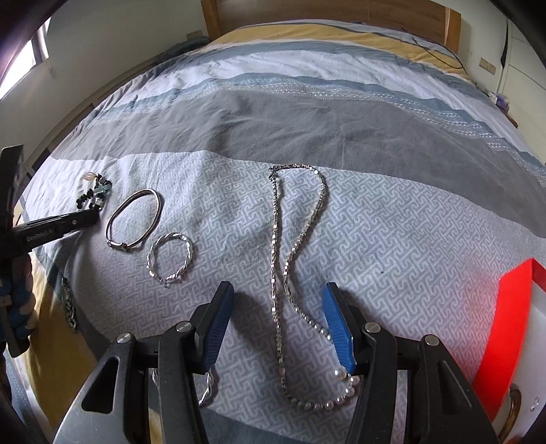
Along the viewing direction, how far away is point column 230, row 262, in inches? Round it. 5 inches.
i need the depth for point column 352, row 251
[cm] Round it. 12 centimetres.
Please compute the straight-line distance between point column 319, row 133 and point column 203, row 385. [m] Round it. 0.22 metres.
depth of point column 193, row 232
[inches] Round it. 6 inches.
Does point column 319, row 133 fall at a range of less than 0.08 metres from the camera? No.
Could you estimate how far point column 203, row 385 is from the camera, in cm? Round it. 9 centimetres.
